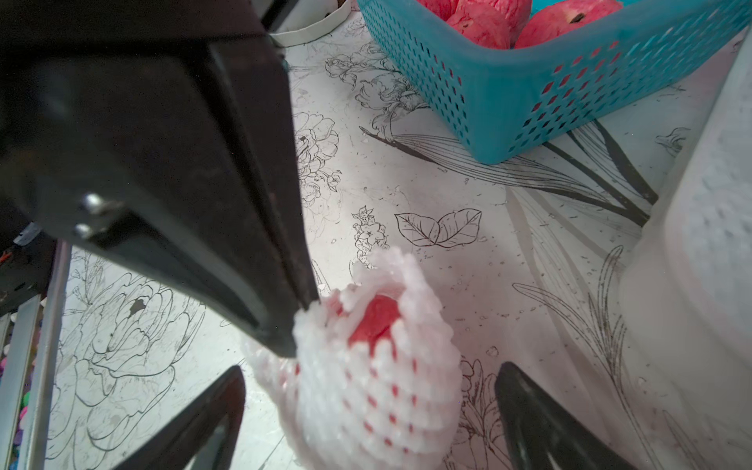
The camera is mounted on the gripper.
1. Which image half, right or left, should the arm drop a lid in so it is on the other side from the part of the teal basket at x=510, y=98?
Left.
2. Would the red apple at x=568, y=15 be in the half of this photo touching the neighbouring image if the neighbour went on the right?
Yes.
